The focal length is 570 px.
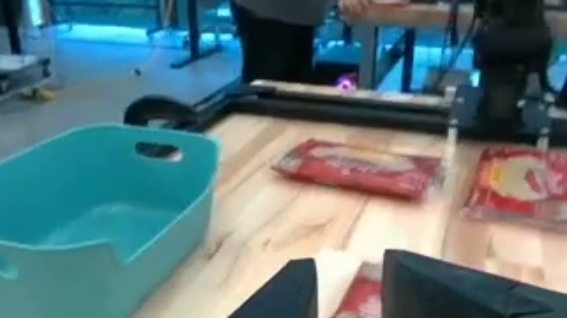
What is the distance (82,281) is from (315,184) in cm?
29.9

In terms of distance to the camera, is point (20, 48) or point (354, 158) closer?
point (354, 158)

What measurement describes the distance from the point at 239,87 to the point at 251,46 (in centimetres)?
109.2

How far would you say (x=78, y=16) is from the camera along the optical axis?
468.7cm

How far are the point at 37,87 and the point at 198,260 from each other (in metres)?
3.73

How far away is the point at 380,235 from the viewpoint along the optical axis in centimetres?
49.6

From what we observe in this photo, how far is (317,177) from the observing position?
1.945 feet

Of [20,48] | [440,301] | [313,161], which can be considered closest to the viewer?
[440,301]

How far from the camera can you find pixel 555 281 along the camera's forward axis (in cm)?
42.7

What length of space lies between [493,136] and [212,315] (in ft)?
1.49

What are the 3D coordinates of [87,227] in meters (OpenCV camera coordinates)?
(-0.173, 0.060, 0.505)

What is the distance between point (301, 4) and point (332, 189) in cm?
133.8

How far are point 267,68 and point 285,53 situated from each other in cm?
7.6

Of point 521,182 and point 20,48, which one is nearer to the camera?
point 521,182

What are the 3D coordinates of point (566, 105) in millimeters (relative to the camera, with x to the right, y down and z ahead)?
(377, -72, 758)

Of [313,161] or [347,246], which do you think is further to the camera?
[313,161]

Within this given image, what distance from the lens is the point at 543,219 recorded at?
500 millimetres

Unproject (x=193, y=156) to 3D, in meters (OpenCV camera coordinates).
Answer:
(-0.079, -0.002, 0.506)

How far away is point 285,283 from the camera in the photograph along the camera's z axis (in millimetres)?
90

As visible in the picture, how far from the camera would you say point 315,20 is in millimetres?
1874

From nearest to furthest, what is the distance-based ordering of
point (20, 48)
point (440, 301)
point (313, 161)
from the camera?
point (440, 301), point (313, 161), point (20, 48)

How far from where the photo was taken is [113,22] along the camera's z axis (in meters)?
4.67

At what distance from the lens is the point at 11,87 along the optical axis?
3729 millimetres
